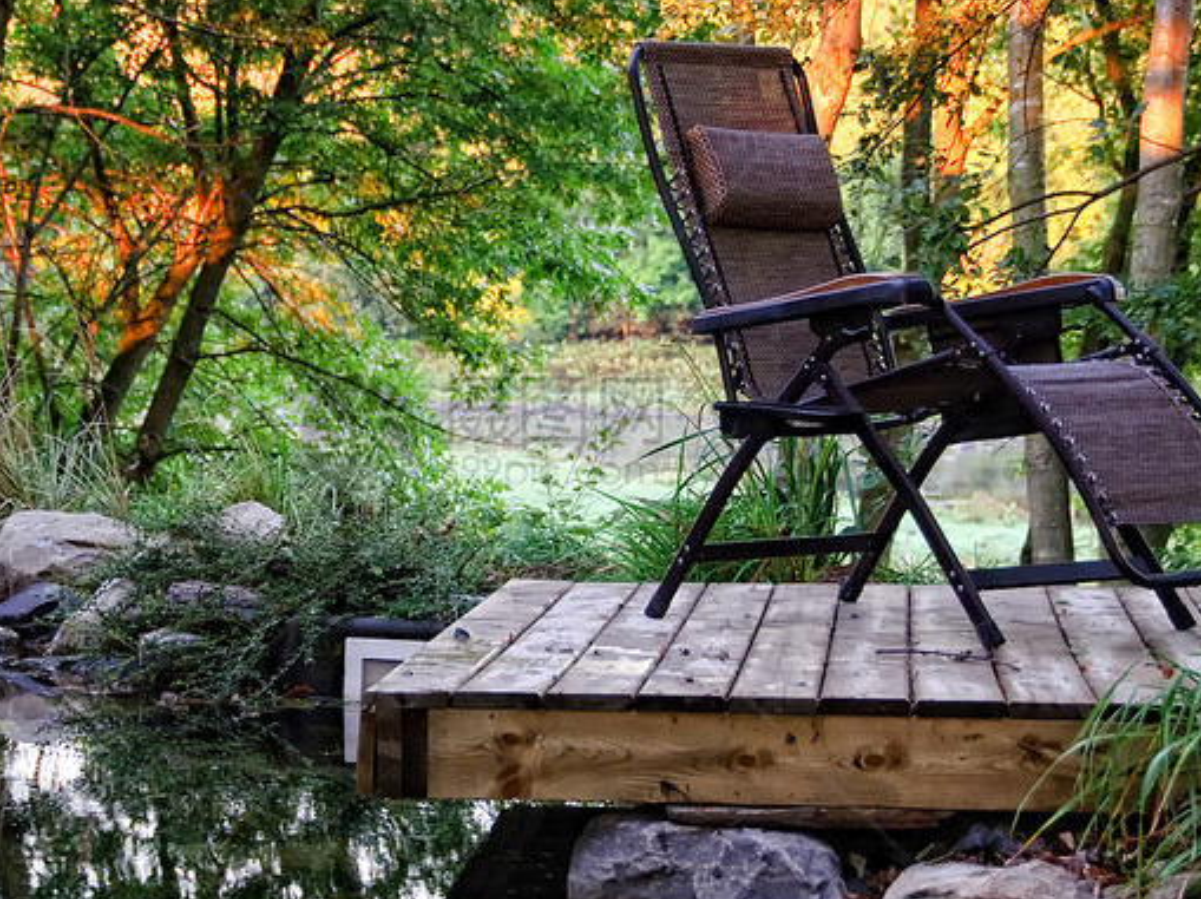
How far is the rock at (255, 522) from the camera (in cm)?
589.5
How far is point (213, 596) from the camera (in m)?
5.26
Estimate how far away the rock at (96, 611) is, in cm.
558.6
